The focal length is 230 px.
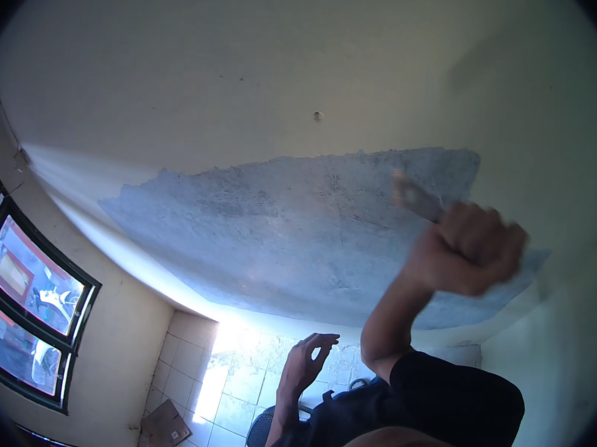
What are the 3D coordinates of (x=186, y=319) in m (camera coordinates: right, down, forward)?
(-1.083, 0.932, 1.897)

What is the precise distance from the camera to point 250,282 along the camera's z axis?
0.787m

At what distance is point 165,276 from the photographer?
1070mm

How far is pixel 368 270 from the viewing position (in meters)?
0.539

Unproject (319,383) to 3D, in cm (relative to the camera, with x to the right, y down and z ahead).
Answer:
(14.0, 111.5, 131.1)

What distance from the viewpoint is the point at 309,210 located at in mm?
408

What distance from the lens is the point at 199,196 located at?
17.56 inches

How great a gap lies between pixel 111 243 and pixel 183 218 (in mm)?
982

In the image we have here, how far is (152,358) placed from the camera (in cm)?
154.3

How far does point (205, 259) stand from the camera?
714 mm

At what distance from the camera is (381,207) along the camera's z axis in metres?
0.363

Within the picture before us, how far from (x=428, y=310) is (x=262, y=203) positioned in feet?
2.332

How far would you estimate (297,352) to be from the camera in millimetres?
408

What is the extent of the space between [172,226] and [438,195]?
644mm

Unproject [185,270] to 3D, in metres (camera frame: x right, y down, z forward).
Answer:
(-0.488, 0.204, 0.895)
